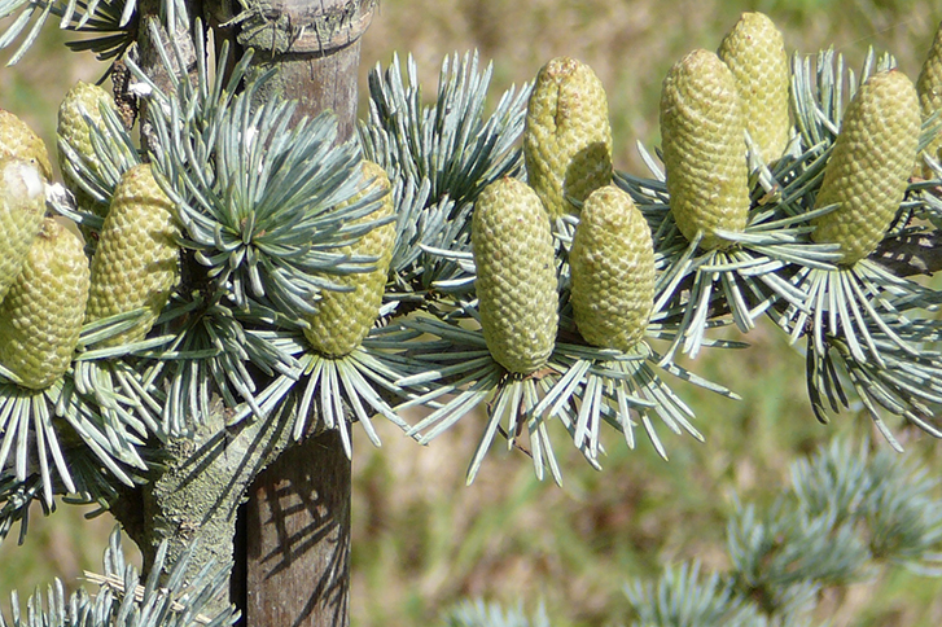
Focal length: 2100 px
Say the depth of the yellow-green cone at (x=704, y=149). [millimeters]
The z-distance from the camera to the yellow-green cone at (x=704, y=149) is 641 mm.

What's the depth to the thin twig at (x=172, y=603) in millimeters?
The distance between the lens and the thin twig at (x=172, y=603) is 679 mm.

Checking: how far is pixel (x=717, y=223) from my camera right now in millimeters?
The camera is separated from pixel (x=717, y=223) by 655 mm.

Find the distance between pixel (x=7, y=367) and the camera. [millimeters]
The depth of pixel (x=7, y=367) is 615 mm.

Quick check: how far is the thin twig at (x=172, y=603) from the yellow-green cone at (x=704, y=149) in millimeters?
Measured in 3D, the distance from the thin twig at (x=172, y=603) to the yellow-green cone at (x=704, y=149) is 224 mm.

